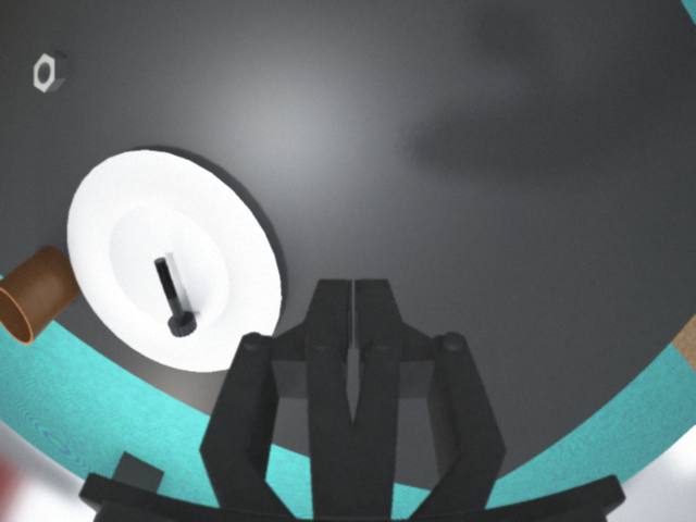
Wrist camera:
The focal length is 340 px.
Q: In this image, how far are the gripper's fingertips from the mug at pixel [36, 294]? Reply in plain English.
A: Around 34.3 centimeters, I'd say.
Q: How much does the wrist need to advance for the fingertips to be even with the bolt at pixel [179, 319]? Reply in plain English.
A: About 14.4 centimeters, forward only.
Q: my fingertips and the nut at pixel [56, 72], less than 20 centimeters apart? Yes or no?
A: no
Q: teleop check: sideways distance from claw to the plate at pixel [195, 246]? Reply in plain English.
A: Close to 13.7 centimeters to the left.
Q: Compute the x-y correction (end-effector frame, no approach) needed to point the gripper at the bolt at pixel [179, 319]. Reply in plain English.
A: Jog 16.1 centimeters to the left and 12.8 centimeters down.
